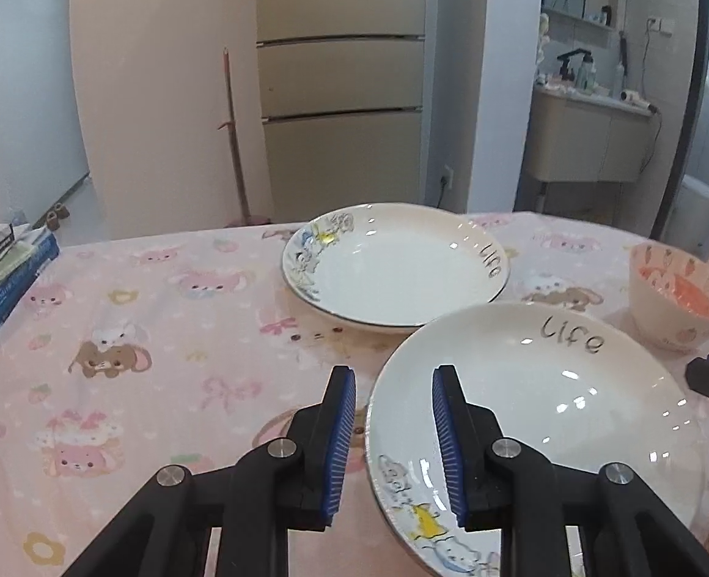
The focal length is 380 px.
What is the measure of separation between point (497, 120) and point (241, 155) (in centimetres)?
99.8

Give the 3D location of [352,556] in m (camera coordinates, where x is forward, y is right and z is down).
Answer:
(0.156, -0.005, 0.136)

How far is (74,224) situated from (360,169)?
240.6 centimetres

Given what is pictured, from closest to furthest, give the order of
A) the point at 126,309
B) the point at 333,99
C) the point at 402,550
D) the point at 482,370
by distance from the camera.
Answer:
the point at 402,550 → the point at 482,370 → the point at 126,309 → the point at 333,99

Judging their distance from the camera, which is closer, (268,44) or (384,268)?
(384,268)

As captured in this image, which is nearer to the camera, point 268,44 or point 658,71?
point 268,44

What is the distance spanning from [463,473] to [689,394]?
286 mm

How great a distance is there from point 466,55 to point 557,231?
3.767 ft

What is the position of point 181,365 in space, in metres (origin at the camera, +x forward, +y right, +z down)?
(0.265, -0.135, 0.059)

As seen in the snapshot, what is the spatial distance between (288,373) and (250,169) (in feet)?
4.278

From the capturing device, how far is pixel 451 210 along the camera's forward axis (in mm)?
1619

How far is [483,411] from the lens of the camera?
91mm

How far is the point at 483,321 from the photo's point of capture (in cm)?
24.4

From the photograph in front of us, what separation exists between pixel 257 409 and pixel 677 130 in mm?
2216

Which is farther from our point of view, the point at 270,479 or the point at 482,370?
the point at 482,370

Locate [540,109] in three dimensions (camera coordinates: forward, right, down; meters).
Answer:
(1.301, 0.762, -0.749)

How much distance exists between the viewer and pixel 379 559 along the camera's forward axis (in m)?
0.154

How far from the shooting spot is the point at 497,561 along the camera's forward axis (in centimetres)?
13.2

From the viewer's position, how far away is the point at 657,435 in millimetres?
164

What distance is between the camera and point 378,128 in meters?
1.129

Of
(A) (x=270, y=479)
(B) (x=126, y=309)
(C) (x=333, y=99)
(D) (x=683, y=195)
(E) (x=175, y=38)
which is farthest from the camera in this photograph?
(D) (x=683, y=195)

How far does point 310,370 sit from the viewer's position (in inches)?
10.36

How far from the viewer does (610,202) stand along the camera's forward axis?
1.926 m
